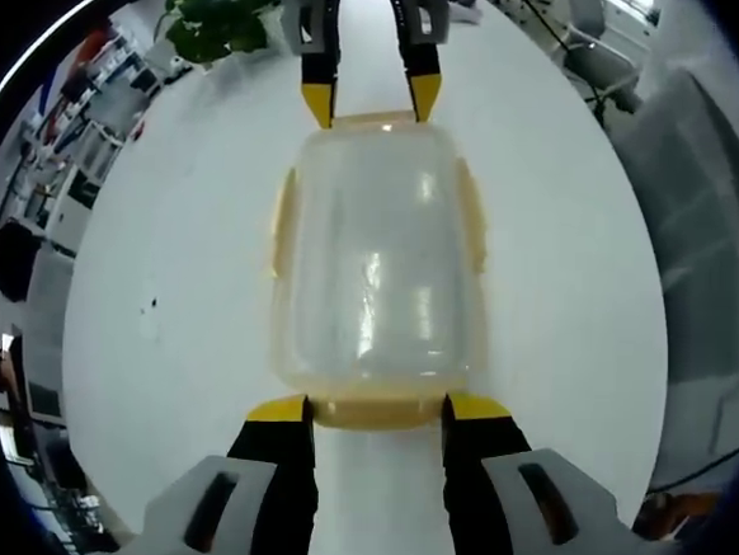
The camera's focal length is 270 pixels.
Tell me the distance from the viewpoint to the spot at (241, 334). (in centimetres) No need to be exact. Approx. 23 cm
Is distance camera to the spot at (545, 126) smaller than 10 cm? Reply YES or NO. NO
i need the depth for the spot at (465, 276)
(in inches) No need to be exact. Approx. 7 in
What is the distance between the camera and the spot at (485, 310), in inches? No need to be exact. Approx. 7 in
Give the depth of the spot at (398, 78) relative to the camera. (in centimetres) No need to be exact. Approx. 29 cm
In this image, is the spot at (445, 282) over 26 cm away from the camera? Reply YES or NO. NO
